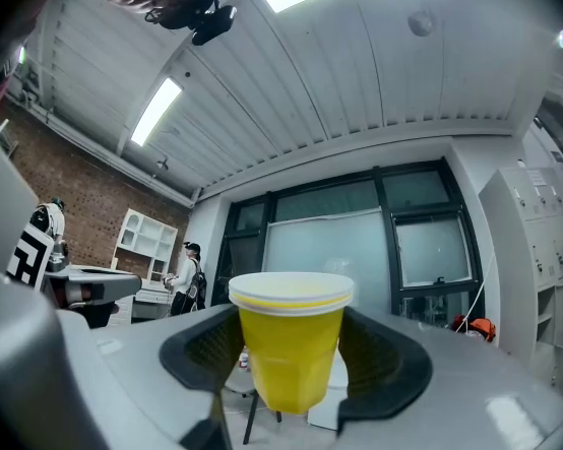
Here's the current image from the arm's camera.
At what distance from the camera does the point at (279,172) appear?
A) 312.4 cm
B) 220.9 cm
B)
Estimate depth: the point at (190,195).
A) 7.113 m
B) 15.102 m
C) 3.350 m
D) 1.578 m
C)
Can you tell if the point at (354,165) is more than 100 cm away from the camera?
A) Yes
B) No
A)
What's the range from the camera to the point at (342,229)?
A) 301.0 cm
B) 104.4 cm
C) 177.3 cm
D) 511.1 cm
C)
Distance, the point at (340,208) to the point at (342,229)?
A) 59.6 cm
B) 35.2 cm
B)
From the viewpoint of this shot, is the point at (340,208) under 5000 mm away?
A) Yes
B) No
A)
